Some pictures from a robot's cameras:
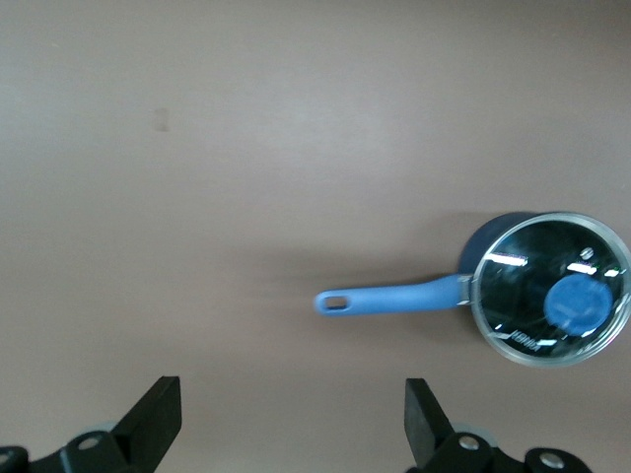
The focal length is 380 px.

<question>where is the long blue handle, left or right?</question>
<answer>right</answer>
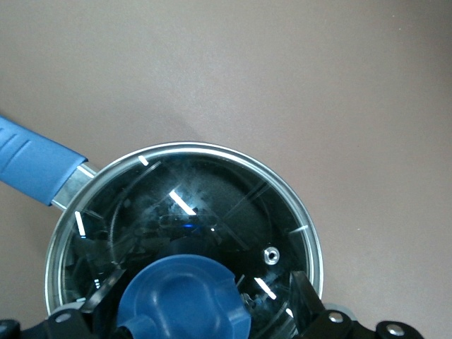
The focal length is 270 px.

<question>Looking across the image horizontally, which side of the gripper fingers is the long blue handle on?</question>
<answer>left</answer>
